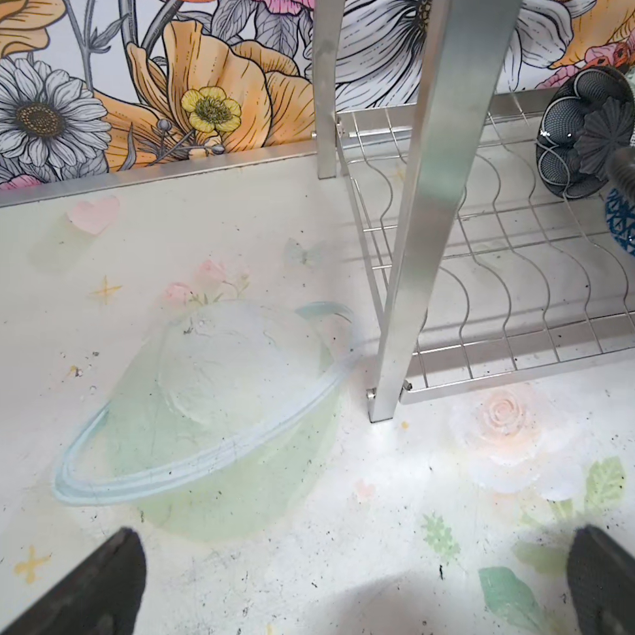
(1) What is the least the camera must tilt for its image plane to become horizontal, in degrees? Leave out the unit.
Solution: 27
